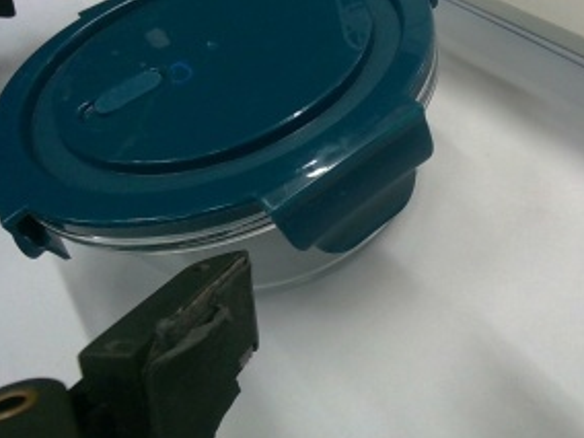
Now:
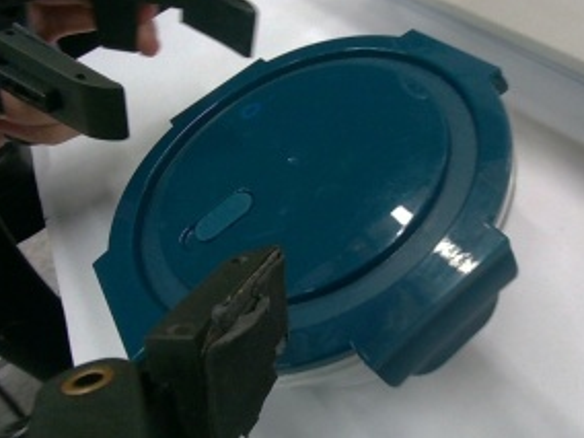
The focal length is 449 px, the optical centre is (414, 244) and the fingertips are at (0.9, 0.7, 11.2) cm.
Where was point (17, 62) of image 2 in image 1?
out of view
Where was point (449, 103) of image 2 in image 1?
[378, 3]
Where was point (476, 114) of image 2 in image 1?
[403, 12]
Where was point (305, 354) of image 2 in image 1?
[198, 204]
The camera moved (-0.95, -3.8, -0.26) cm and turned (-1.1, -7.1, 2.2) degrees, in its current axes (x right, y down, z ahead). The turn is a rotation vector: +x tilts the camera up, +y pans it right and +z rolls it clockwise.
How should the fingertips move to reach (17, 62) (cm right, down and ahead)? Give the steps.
Same point in image 1: out of view, so can't triangulate
Depth ≈ 14.6 cm
Right of the camera = (x - centre x) × depth / focal length = (17 - 414) × 14.6 / 449 = -12.9 cm
Down from the camera = (y - centre y) × depth / focal length = (62 - 244) × 14.6 / 449 = -5.9 cm
Offset = (right, down, depth) - fingertips = (-12.9, -5.9, 14.6) - (0.9, 0.7, 11.2) = (-13.8, -6.6, 3.4) cm
Would closing now pinch that exact spot? no
